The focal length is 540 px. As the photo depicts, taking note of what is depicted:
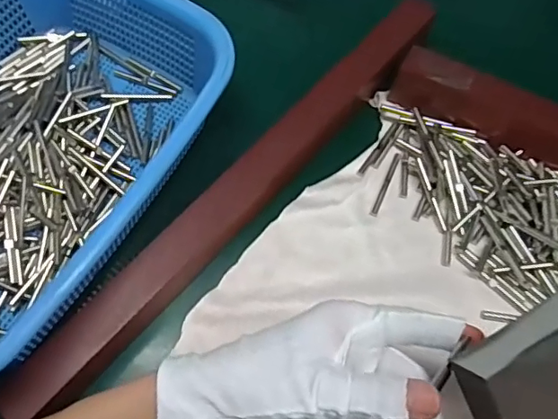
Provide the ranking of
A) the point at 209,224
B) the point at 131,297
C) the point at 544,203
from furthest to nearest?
1. the point at 544,203
2. the point at 209,224
3. the point at 131,297

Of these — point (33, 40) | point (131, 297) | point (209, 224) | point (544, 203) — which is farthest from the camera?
point (33, 40)

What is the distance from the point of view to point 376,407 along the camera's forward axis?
0.754ft

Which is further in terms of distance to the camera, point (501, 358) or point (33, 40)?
point (33, 40)

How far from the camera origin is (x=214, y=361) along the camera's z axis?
0.248 meters

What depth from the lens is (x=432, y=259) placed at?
371 mm

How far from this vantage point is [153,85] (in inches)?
16.12

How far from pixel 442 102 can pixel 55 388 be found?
32.3 centimetres

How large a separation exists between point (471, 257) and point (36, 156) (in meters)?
0.306

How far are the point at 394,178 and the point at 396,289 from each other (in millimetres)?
83

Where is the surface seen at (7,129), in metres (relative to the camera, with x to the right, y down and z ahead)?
(-0.196, -0.058, 0.368)

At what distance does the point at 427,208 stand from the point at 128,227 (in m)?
0.206

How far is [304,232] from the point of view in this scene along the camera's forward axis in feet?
1.214

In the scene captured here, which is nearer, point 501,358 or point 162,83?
point 501,358

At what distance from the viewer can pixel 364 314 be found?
0.846ft

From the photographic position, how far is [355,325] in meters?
0.255

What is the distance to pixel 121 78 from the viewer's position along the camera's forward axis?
16.15 inches

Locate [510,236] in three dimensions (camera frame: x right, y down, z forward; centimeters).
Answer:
(15.1, 1.7, 37.1)

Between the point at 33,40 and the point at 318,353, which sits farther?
the point at 33,40

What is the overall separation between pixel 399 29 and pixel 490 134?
9.9 cm

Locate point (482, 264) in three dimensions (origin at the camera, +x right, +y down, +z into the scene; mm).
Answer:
(132, 36, 366)

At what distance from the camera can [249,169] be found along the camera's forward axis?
35.5cm

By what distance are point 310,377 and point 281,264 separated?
0.439ft
